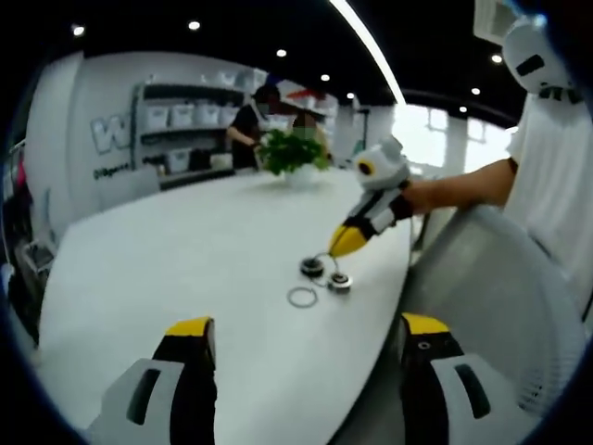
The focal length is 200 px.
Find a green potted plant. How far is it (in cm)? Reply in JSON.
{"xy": [291, 155], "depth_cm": 87.5}
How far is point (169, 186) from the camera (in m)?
2.17
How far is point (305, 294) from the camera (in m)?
0.30
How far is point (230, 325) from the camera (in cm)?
22.9
